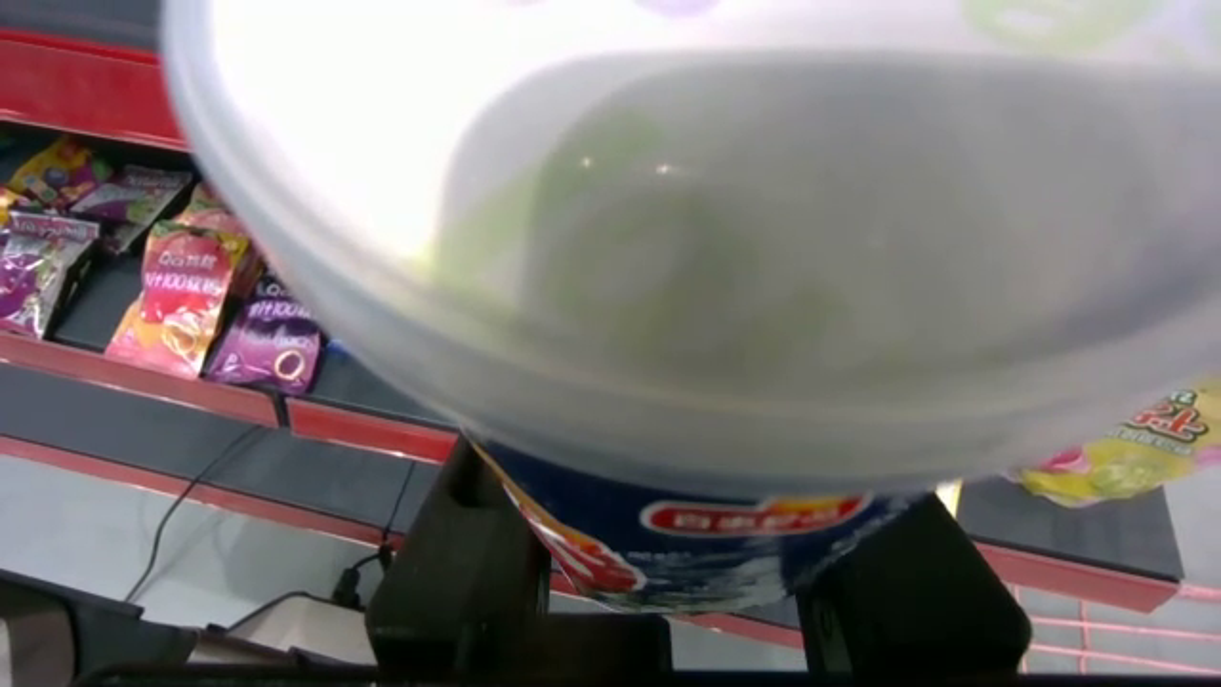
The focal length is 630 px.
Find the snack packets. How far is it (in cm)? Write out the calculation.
Pixel: (182, 287)
Opposite edges: (152, 366), (203, 229)
Size in pixels = √((203 - 152)² + (366 - 229)²) = 146 px
Physical size ≈ 16.0 cm
Distance from the camera = focal length · physical size / size in pixels = 630 · 16.0 / 146 = 69.0 cm
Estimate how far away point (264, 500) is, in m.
1.01
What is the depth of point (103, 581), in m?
1.03
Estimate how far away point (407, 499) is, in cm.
100.7
